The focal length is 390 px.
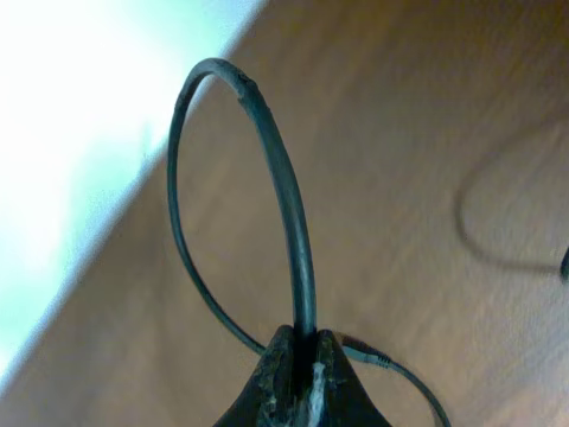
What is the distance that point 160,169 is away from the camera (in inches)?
17.24

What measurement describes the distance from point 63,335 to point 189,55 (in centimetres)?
34.1

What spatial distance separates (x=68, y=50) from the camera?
31.4cm

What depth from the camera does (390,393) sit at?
313 mm

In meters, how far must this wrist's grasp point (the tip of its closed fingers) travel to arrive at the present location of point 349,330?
0.254

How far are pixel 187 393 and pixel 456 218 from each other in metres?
0.302

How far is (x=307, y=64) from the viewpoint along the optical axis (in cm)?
39.0

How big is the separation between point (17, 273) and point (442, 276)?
411mm

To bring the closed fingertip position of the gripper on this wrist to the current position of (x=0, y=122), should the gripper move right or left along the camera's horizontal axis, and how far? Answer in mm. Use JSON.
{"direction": "left", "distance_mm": 225}

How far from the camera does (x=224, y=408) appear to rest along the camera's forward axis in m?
0.366

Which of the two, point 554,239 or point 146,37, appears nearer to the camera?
point 554,239

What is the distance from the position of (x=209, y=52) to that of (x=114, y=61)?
10.8 cm

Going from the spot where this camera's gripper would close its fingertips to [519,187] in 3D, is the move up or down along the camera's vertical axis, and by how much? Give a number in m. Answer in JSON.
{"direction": "up", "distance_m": 0.055}

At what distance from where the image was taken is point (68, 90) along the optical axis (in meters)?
0.333

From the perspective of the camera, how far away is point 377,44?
366mm

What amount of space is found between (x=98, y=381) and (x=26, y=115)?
10.93 inches

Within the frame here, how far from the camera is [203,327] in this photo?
0.387m

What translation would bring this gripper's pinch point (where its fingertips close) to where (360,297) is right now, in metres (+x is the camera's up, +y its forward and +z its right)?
(-0.039, 0.240, 0.061)

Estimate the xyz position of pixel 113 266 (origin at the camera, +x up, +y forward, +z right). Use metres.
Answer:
(-0.059, 0.440, -0.189)

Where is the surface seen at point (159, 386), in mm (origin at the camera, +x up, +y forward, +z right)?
(-174, 395, -125)

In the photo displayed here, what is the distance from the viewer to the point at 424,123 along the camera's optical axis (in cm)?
33.7

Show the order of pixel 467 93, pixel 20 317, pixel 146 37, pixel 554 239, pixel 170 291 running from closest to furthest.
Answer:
pixel 554 239 < pixel 467 93 < pixel 146 37 < pixel 170 291 < pixel 20 317

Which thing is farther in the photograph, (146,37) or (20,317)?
(20,317)

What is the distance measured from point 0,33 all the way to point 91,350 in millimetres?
315

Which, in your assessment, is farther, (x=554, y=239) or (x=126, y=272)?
(x=126, y=272)

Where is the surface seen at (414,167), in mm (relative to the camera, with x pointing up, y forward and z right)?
(41, 335, 116)

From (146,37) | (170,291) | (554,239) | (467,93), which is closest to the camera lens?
(554,239)
